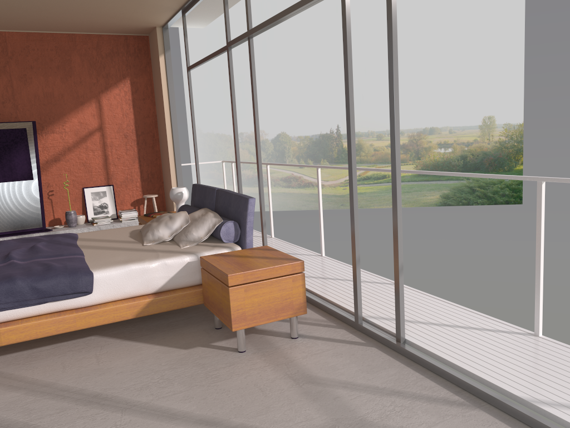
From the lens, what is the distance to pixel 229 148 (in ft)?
82.6

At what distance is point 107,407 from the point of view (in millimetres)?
2744

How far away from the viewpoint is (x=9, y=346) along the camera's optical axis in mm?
3701

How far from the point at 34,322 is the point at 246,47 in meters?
22.6

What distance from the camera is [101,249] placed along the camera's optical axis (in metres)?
4.19

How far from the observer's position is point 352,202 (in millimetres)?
3438

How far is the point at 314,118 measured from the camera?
2394 cm

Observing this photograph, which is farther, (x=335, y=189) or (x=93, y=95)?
(x=335, y=189)

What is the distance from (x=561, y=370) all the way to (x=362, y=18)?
22384mm

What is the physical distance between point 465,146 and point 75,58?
62.2 feet

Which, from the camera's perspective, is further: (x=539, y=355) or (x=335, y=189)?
(x=335, y=189)

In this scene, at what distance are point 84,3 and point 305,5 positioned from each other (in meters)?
3.61

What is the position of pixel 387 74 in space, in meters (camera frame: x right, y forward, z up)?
(4.73, 22.85, 6.43)

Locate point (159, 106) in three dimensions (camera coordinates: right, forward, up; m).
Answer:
(-2.00, 7.87, 1.71)

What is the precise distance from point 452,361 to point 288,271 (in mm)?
1173

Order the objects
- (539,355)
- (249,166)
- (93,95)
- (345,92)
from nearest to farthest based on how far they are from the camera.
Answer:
(539,355) → (345,92) → (93,95) → (249,166)

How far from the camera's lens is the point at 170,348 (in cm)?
348

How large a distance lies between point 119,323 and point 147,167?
178 inches

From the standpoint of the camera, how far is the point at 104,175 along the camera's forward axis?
787 cm

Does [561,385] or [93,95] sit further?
[93,95]

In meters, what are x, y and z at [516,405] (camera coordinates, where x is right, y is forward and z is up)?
(1.13, 2.41, -0.94)

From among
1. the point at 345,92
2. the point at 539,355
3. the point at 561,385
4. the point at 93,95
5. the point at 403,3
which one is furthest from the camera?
the point at 403,3

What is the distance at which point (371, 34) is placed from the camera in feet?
74.5
